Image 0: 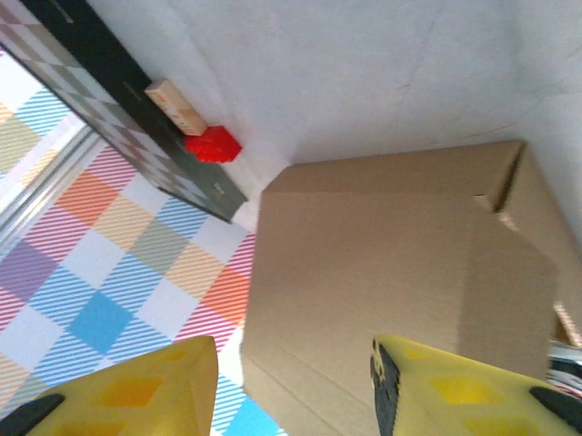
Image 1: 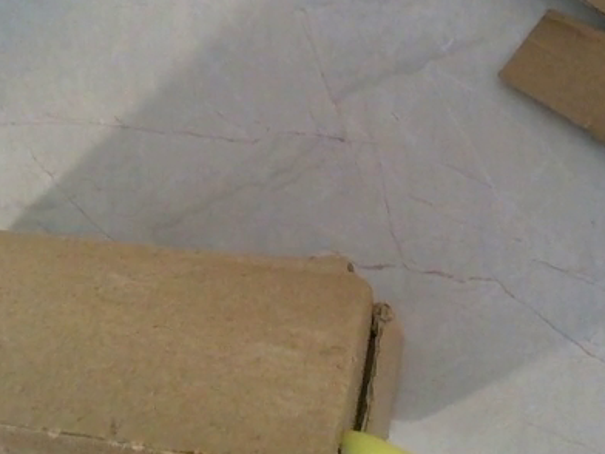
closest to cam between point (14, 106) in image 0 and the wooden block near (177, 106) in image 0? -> The wooden block near (177, 106) in image 0.
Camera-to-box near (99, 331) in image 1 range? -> 10.5 centimetres.
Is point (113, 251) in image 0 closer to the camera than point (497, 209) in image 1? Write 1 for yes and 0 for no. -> 0
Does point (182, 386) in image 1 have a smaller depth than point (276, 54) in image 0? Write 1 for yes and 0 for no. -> 1
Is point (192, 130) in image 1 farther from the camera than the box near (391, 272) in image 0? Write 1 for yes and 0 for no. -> 1
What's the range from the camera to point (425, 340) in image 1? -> 23.5 centimetres.
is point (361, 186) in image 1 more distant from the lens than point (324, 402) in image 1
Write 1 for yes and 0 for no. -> 1
